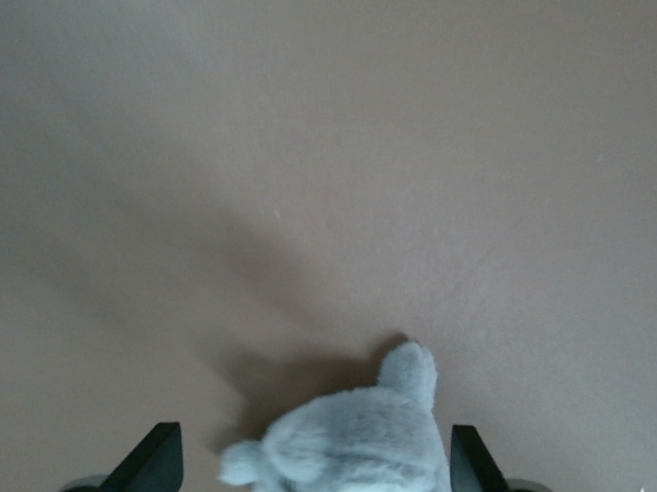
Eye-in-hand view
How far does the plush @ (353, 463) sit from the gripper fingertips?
Approximately 34 mm
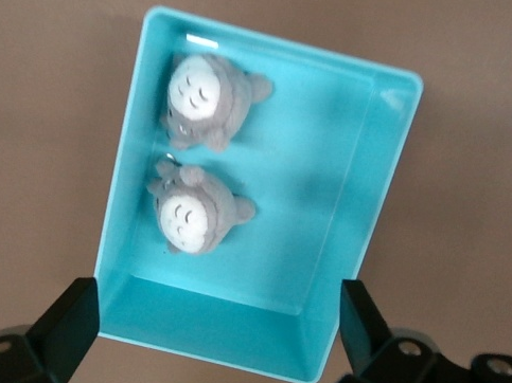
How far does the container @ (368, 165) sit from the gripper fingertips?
Approximately 286 mm
